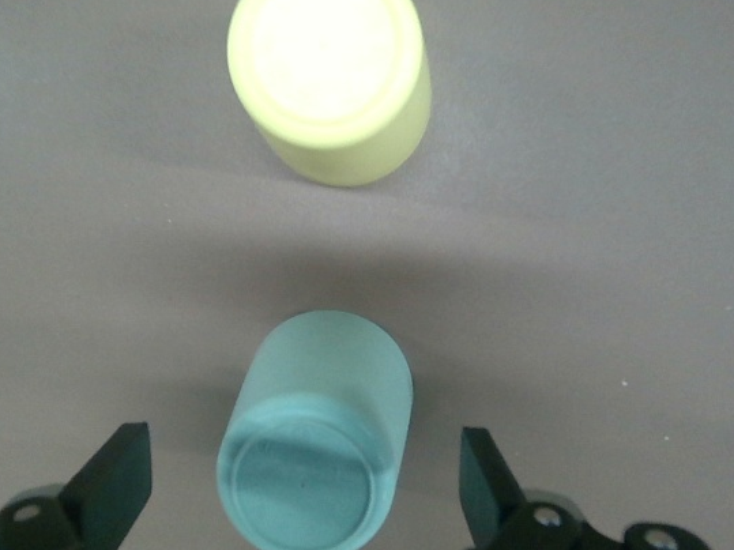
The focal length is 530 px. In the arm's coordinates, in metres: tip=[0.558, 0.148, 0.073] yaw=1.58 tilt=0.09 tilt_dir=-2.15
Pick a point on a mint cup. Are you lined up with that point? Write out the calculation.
Mint cup: pixel (330, 384)
Going straight down, the gripper lands at: (310, 440)
Error right in the picture ≈ 0.006 m
Error up in the picture ≈ 0.015 m
Picture right, in the arm's axes = (cos(yaw), sin(yaw)) = (cos(1.58), sin(1.58)) = (-0.009, 1.000)
Picture up, in the arm's axes = (-sin(yaw), cos(yaw)) = (-1.000, -0.009)
Move = error right × picture right + error up × picture up = 0.006 × (-0.009, 1.000) + 0.015 × (-1.000, -0.009) = (-0.015, 0.006) m
New position = tip + move = (0.558, 0.148) + (-0.015, 0.006) = (0.543, 0.154) m
Length of the move = √((-0.015)² + 0.006²) = 0.016 m
Lined up (within 0.02 m)? 0.016 < 0.02, so yes
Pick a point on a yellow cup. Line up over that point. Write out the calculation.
Yellow cup: pixel (330, 63)
Going straight down, the gripper lands at: (310, 440)
Error right in the picture ≈ 0.008 m
Error up in the picture ≈ 0.113 m
Picture right, in the arm's axes = (cos(yaw), sin(yaw)) = (cos(1.58), sin(1.58)) = (-0.009, 1.000)
Picture up, in the arm's axes = (-sin(yaw), cos(yaw)) = (-1.000, -0.009)
Move = error right × picture right + error up × picture up = 0.008 × (-0.009, 1.000) + 0.113 × (-1.000, -0.009) = (-0.113, 0.007) m
New position = tip + move = (0.558, 0.148) + (-0.113, 0.007) = (0.445, 0.155) m
Length of the move = √((-0.113)² + 0.007²) = 0.113 m
Already lined up (within 0.02 m)? 0.113 ≥ 0.02, so no
